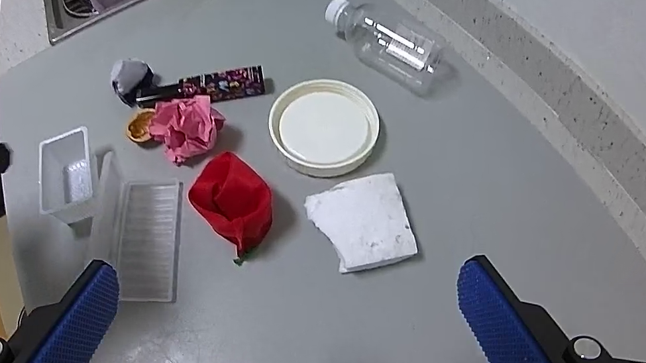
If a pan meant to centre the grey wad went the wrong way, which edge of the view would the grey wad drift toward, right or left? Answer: left
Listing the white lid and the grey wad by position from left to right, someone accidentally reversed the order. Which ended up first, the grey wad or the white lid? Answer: the white lid
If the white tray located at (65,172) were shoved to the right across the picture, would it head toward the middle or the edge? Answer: the middle
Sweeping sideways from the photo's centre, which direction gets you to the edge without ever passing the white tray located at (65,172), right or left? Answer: right
